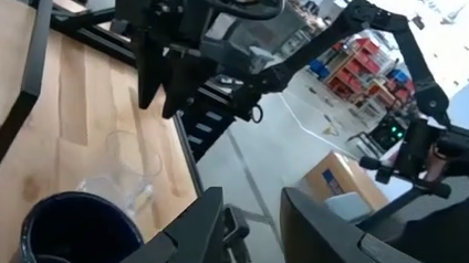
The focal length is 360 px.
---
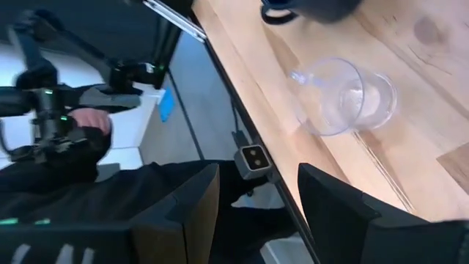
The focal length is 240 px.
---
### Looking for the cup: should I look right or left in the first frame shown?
left

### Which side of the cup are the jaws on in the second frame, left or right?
left

